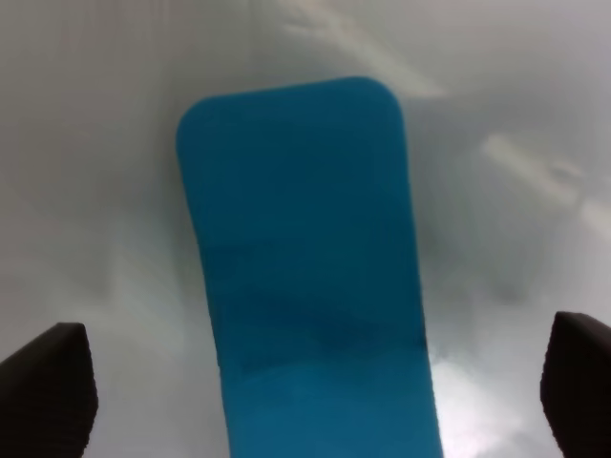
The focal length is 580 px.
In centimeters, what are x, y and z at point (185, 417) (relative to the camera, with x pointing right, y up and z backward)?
(-3.5, -5.4, -16.9)

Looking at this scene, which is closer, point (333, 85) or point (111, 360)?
point (333, 85)

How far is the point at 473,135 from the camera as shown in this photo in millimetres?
159

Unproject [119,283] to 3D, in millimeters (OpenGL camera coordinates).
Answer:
(-53, -15, -165)

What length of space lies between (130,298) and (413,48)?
104 mm

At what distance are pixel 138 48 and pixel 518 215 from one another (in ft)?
0.369

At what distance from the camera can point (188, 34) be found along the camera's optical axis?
0.508 ft

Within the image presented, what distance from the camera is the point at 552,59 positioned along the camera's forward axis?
6.14 inches

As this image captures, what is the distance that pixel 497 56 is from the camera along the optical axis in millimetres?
156

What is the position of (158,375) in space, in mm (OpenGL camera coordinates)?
(-43, -42, -168)

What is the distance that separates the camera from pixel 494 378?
0.549ft

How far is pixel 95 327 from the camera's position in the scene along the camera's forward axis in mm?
166

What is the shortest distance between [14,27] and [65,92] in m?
0.020

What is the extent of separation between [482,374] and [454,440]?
0.020m

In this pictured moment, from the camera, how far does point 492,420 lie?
16.7cm

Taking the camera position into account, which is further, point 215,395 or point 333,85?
point 215,395

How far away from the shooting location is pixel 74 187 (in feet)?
0.530

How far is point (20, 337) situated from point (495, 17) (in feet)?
0.516

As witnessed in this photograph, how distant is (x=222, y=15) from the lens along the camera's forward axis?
0.505 ft

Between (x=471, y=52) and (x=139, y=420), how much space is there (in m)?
0.138
